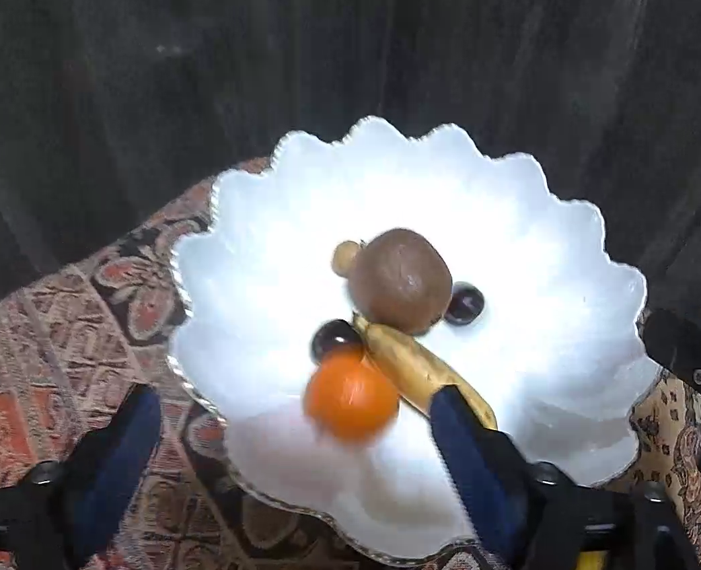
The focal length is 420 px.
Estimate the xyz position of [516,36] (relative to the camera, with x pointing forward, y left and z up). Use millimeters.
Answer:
(314, -163, 228)

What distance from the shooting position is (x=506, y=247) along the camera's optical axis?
294 mm

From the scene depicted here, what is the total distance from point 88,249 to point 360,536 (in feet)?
1.131

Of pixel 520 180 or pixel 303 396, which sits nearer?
pixel 303 396

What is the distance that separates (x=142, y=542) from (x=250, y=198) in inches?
8.44

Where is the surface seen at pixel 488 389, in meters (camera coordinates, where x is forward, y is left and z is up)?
(0.241, -0.086, -0.064)

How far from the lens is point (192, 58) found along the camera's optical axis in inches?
11.39

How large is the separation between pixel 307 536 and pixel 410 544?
0.235ft

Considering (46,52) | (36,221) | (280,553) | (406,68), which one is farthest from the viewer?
(406,68)

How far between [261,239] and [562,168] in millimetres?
296

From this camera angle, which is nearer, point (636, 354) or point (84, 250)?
point (636, 354)

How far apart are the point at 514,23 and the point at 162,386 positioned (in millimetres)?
412

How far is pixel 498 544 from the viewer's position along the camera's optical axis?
0.226ft

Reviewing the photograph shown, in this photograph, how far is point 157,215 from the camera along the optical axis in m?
0.317

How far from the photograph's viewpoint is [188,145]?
13.63 inches

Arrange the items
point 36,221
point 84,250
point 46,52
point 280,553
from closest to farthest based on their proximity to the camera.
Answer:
point 280,553 → point 46,52 → point 36,221 → point 84,250

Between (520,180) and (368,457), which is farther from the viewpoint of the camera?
(520,180)

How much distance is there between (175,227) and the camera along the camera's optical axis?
11.92 inches

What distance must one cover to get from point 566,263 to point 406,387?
0.508 ft

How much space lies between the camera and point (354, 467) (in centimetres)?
19.6

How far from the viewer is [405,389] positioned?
21.1 centimetres

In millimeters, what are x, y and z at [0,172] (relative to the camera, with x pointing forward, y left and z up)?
(224, 264, 87)

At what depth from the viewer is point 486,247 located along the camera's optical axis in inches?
11.74
